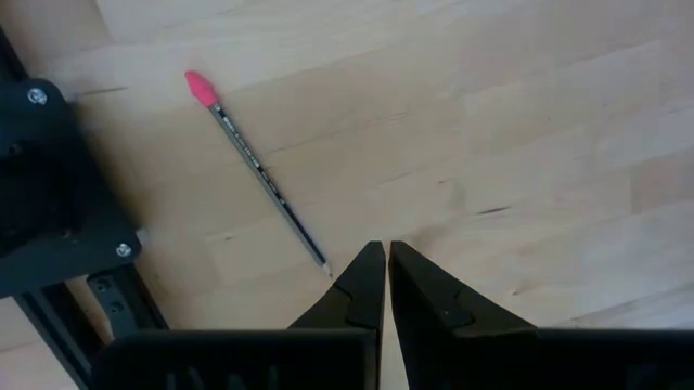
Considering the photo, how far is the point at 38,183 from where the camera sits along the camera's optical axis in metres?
0.202

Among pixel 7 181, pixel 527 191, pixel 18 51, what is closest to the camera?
pixel 7 181

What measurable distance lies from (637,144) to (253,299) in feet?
1.133

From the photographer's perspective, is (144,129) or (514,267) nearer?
(144,129)

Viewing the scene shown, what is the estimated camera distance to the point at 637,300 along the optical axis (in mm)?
347

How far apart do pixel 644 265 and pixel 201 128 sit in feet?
1.354

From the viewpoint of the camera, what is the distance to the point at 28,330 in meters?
0.268

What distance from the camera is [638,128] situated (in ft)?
0.936

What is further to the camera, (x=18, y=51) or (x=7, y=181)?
(x=18, y=51)

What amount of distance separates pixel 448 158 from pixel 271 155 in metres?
0.135

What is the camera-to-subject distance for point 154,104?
235 millimetres

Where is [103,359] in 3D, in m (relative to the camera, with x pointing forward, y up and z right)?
(0.035, -0.016, -0.025)

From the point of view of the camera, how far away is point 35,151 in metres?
0.211

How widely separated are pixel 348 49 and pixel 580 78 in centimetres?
18.0

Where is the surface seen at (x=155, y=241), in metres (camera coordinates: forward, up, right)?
(0.264, -0.032, -0.148)

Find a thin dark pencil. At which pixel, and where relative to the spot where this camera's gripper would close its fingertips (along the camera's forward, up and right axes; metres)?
[260, 168], offset (0.144, 0.041, -0.075)

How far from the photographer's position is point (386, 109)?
25.5cm

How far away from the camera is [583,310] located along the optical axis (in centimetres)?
34.2
